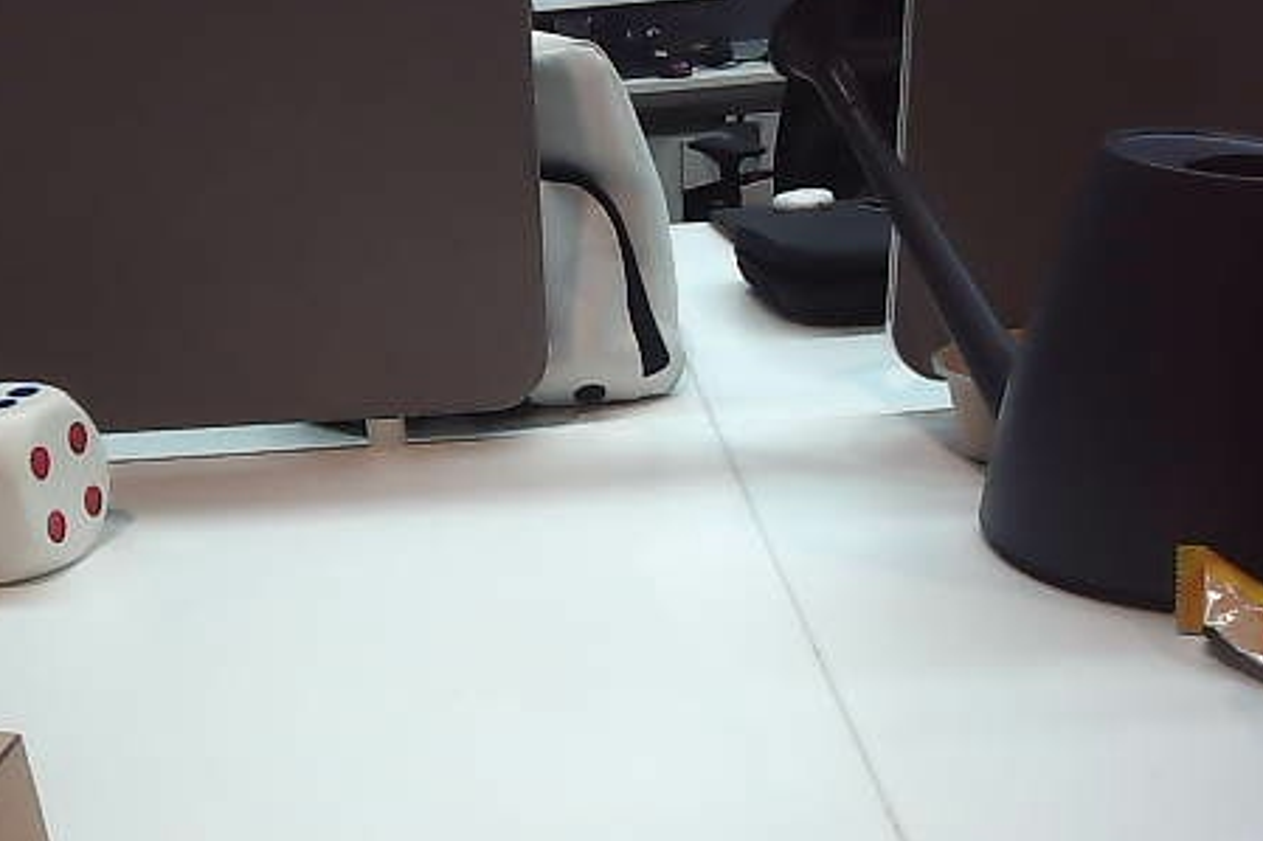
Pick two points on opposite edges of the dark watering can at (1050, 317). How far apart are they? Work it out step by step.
True size ≈ 16.4 cm
Endpoints: (982, 502), (1119, 134)
Size in pixels = √((1119 - 982)² + (502 - 134)²) = 393 px
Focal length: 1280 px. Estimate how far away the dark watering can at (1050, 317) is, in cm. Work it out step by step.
Depth = focal length · true size / size in pixels = 1280 · 16.4 / 393 = 53.4 cm
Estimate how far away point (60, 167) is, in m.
0.693
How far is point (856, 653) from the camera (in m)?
0.504
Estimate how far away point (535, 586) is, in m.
0.582
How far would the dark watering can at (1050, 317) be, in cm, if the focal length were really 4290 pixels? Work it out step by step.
Depth = focal length · true size / size in pixels = 4290 · 16.4 / 393 = 179.0 cm
